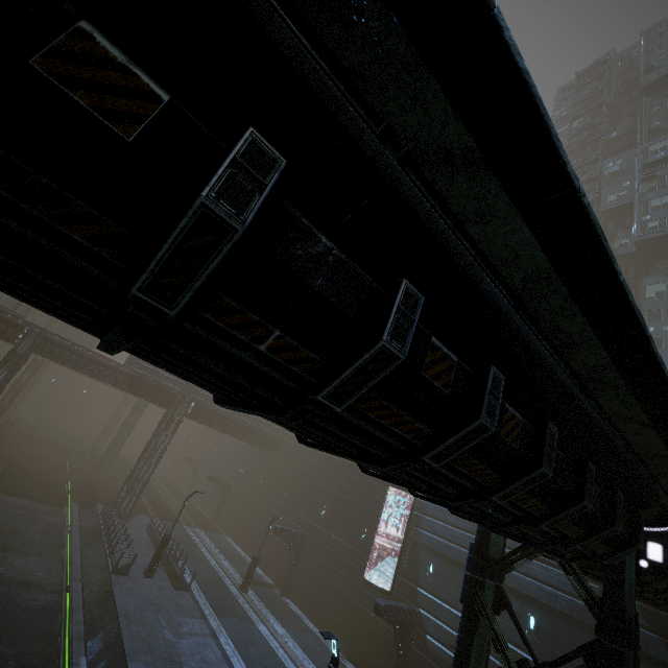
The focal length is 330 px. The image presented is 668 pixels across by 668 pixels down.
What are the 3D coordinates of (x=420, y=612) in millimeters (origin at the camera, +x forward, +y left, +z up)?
(20578, -5305, -17138)

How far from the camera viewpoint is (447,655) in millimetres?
18484

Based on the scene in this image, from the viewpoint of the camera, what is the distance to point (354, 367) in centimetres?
229

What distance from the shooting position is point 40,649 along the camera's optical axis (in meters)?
14.7

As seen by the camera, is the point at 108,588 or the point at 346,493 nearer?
the point at 108,588

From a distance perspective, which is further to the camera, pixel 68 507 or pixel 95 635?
pixel 68 507

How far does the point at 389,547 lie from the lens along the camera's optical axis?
2439 cm

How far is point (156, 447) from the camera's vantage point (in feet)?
106

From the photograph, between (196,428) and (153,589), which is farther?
(196,428)

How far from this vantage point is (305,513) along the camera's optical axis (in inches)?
1273

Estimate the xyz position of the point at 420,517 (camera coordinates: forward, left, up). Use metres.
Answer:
(23.72, -6.11, -13.01)

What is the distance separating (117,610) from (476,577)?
64.6ft

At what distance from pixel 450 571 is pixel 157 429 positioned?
2977cm

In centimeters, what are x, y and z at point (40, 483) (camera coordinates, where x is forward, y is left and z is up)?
(3441, 3027, -1543)

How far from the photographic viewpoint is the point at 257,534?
35781 millimetres

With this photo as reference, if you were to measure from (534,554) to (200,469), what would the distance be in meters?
54.3

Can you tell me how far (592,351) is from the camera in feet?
12.6

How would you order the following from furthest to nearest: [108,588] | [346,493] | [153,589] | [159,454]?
[159,454], [346,493], [153,589], [108,588]

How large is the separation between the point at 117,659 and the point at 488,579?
17.1 m

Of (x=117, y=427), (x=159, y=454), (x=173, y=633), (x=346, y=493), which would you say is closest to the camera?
(x=173, y=633)

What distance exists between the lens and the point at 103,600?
737 inches

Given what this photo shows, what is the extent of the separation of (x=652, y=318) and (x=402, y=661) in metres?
36.3

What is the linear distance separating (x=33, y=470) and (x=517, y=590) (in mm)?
48052
